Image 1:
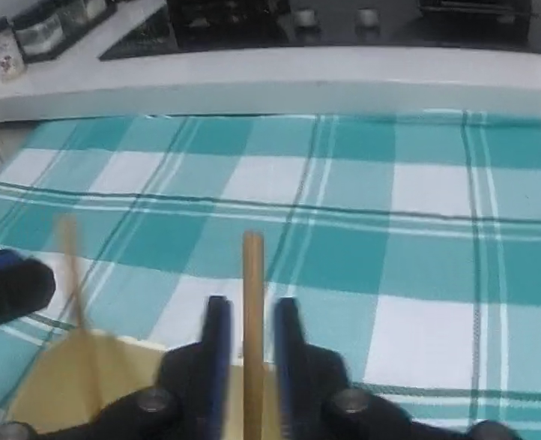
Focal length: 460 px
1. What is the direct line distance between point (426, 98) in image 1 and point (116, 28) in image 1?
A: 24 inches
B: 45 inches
A
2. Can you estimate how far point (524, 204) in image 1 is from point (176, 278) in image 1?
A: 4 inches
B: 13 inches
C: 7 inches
B
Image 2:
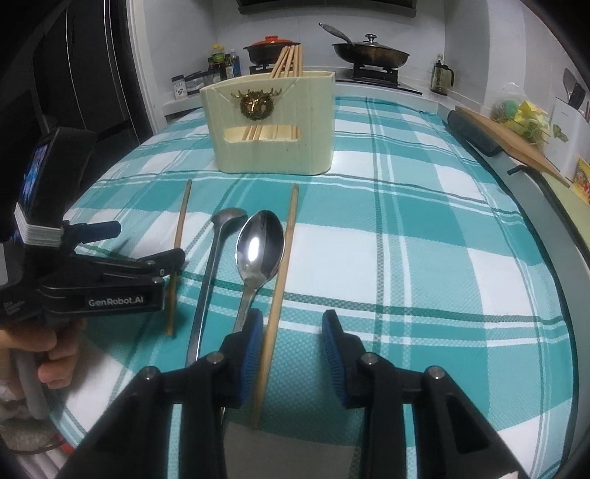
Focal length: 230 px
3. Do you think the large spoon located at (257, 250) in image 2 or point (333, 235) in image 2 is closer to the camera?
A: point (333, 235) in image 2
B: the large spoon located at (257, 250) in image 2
B
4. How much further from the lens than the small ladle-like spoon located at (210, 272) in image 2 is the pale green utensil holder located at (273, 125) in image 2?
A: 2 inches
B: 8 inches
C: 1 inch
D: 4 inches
A
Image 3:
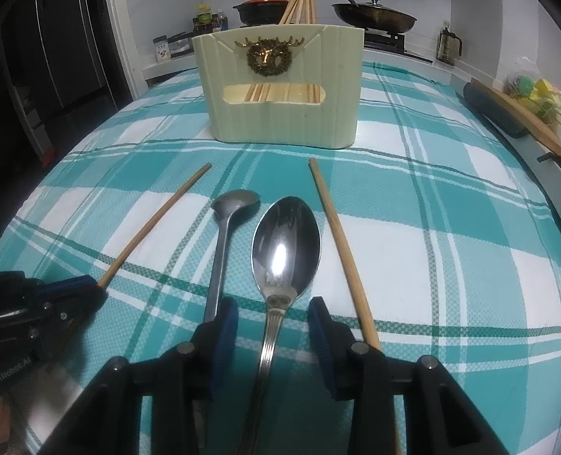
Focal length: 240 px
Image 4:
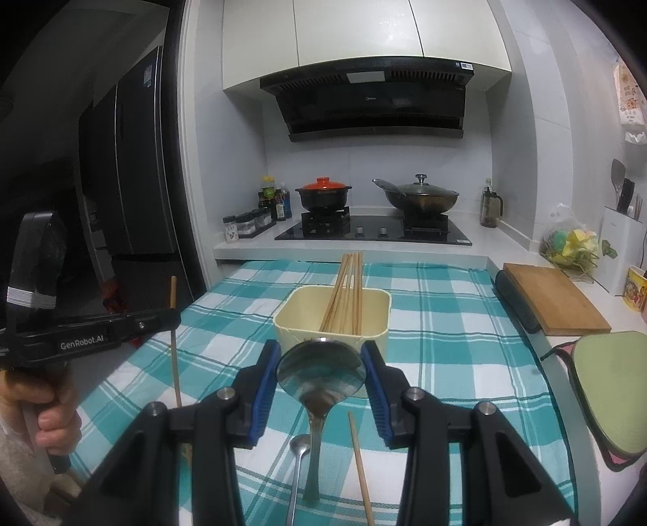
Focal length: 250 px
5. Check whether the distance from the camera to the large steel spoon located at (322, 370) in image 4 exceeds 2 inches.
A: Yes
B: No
A
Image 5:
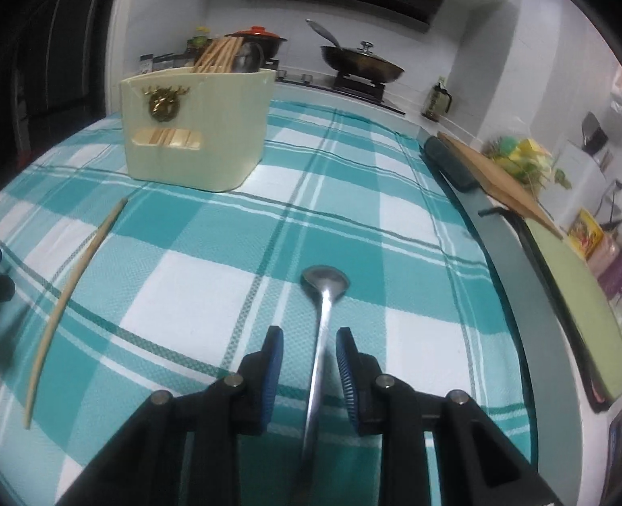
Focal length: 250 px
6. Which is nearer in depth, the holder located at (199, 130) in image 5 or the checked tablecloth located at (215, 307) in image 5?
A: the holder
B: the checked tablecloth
B
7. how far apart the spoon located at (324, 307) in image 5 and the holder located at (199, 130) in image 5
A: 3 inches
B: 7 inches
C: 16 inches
B
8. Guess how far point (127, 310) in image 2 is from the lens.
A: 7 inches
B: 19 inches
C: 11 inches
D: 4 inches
D
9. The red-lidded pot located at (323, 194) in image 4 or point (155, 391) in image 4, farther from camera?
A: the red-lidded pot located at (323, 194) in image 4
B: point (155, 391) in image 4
A
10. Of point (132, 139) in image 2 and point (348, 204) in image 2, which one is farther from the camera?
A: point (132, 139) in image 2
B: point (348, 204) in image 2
A
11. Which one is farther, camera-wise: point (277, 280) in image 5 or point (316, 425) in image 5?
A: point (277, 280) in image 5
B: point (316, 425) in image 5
A
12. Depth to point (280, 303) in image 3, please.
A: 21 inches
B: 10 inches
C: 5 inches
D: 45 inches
C
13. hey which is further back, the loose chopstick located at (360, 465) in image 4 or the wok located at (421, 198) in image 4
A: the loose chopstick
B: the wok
B
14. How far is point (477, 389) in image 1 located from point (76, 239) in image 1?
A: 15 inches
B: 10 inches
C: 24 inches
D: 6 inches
A
